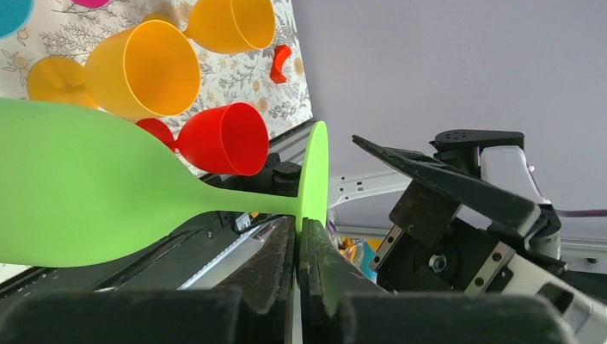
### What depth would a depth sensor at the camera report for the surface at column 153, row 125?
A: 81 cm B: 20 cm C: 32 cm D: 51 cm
D

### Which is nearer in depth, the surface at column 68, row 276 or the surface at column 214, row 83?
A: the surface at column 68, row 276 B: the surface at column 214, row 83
A

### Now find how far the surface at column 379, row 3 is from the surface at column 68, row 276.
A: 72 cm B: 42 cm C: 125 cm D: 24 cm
A

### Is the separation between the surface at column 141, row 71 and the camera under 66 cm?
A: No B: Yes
B

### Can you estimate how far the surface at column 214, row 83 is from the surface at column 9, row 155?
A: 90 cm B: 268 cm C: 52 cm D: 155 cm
C

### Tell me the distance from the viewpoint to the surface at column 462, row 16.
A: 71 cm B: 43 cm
A

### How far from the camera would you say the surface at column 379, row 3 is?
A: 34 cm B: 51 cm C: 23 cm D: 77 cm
D

